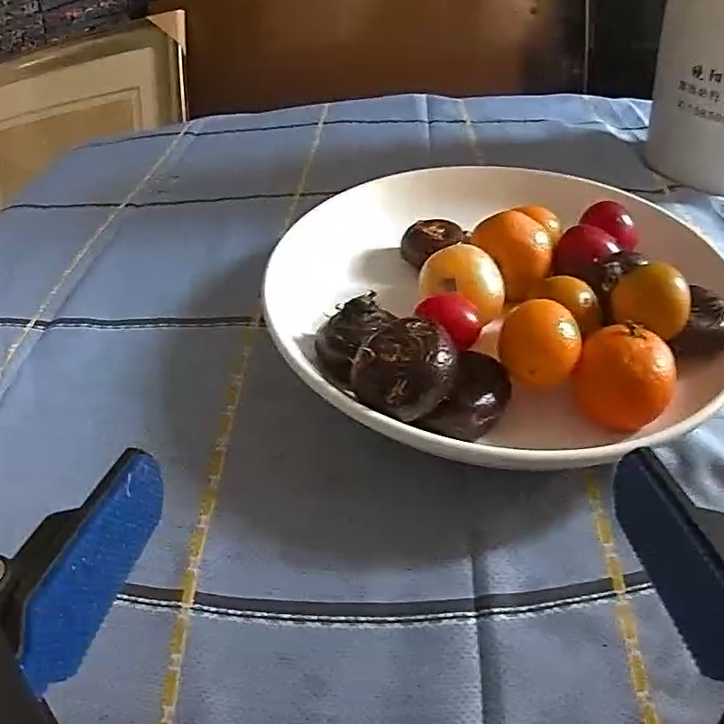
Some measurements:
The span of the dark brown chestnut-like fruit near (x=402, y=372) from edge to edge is 3.7 centimeters.
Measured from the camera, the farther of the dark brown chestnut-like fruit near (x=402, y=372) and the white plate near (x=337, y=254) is the white plate.
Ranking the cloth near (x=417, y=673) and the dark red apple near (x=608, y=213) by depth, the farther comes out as the dark red apple.
